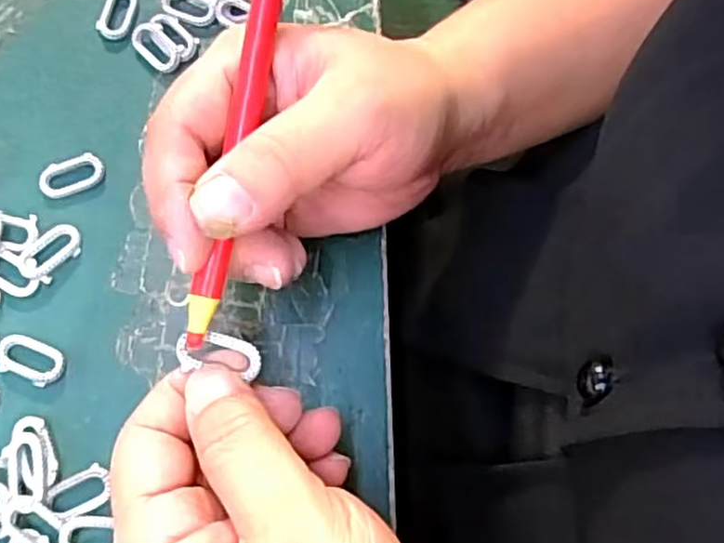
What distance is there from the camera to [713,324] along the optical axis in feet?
0.499

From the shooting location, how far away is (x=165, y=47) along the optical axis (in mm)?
279

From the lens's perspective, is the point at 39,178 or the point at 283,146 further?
the point at 39,178

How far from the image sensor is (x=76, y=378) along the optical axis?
244 millimetres

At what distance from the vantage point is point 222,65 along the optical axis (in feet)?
0.651

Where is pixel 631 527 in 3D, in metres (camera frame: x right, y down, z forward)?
(0.058, 0.056, 0.167)

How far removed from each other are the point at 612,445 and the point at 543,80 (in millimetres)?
134

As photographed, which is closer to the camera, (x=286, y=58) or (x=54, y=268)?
(x=286, y=58)

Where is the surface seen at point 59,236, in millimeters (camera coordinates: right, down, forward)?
(-113, -13, 256)

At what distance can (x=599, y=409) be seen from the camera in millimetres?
179

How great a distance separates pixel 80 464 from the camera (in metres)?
0.236

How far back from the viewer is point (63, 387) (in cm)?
24.3

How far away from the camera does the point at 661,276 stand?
167mm

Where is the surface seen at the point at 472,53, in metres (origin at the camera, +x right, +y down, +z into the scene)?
(0.036, -0.073, 0.236)

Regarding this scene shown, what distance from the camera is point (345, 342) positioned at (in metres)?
0.253

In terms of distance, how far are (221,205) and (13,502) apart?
126mm

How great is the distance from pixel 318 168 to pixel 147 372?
4.16 inches

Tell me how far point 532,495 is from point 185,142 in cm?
15.2

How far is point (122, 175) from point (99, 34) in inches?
2.54

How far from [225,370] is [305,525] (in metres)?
0.053

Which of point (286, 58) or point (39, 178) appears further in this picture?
point (39, 178)
